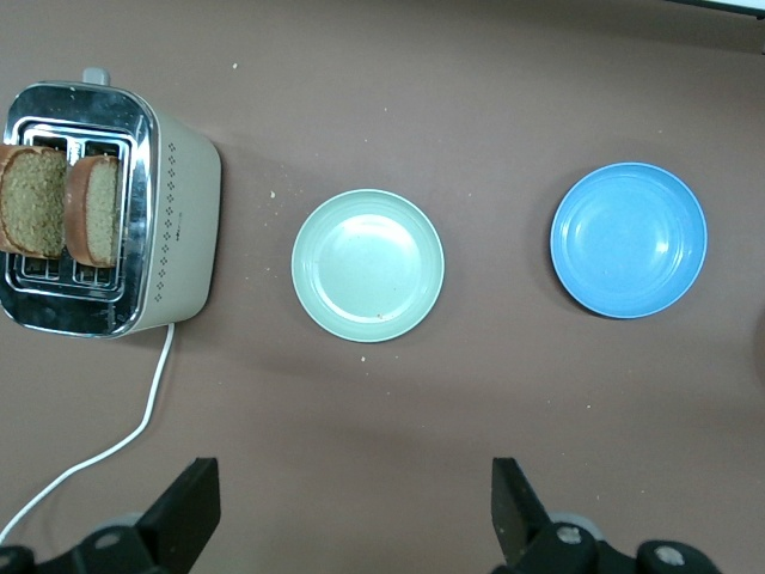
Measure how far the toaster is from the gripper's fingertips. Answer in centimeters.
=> About 42.2 centimetres from the toaster.
